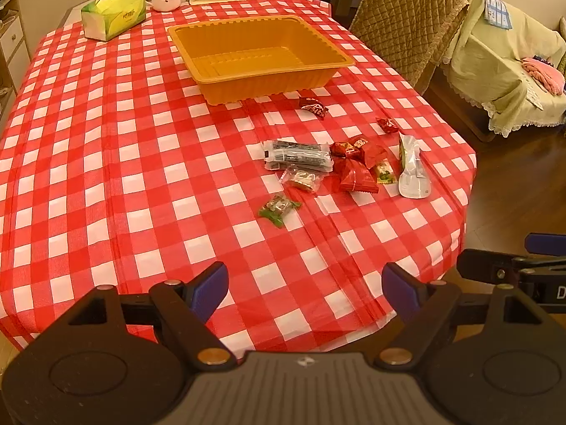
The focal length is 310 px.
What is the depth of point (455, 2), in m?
0.80
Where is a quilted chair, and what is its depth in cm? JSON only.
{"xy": [404, 32], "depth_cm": 100.6}
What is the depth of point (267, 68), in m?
0.55
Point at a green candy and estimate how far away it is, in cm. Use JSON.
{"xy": [278, 209], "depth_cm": 34.7}
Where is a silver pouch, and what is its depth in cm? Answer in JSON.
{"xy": [413, 174], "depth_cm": 42.1}
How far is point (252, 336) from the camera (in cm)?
26.9
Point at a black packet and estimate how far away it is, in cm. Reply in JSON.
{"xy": [296, 155], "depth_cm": 39.0}
